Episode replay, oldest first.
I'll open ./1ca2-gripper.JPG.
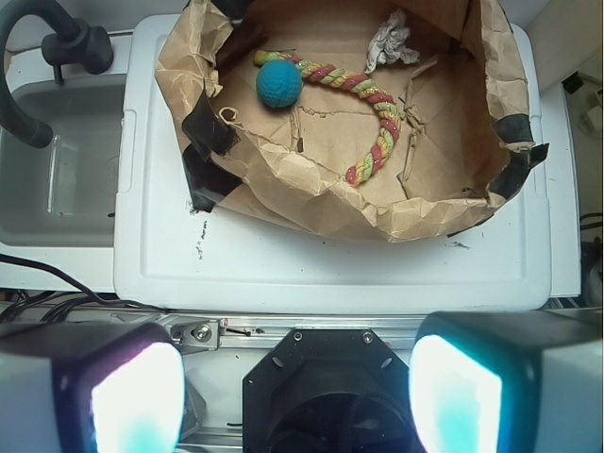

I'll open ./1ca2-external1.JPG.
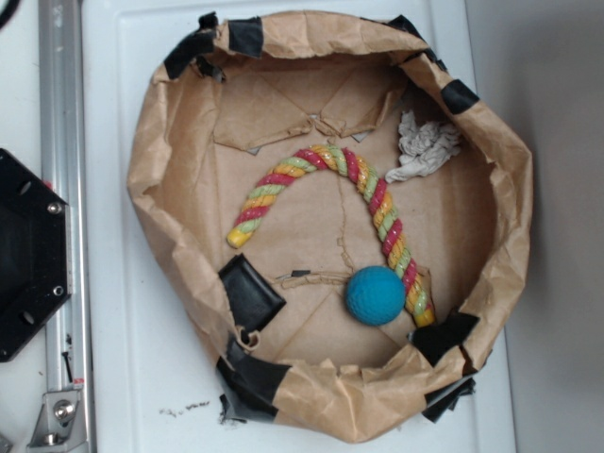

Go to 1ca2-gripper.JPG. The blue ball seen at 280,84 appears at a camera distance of 27.6 cm.
